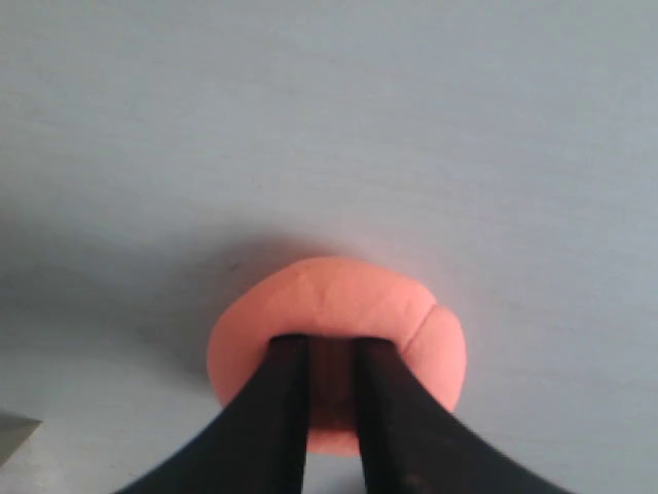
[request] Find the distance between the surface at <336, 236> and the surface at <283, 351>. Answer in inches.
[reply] Straight line: 1.5 inches.
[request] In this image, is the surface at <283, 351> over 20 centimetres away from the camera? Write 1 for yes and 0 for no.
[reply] 0
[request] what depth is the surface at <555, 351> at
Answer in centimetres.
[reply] Close to 13.5 centimetres.
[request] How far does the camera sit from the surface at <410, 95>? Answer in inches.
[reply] The camera is 4.7 inches from the surface at <410, 95>.
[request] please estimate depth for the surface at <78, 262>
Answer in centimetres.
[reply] 13.6 centimetres.
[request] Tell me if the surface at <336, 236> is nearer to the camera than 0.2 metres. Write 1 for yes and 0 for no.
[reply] 1
